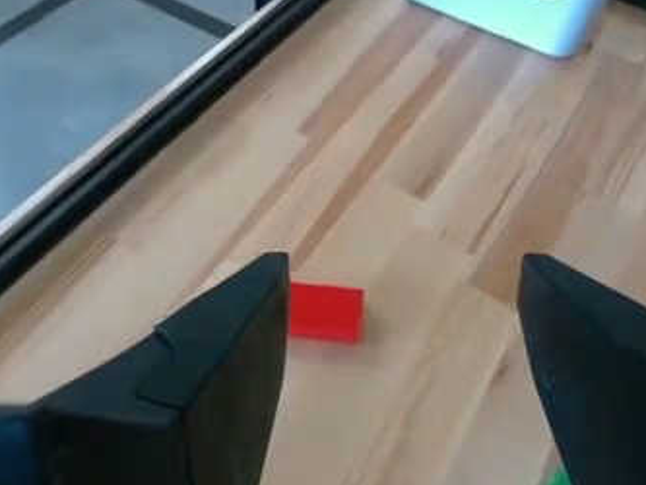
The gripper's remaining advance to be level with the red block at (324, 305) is 229 mm.
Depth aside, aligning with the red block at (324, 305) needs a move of 31 mm to the left and 144 mm down.
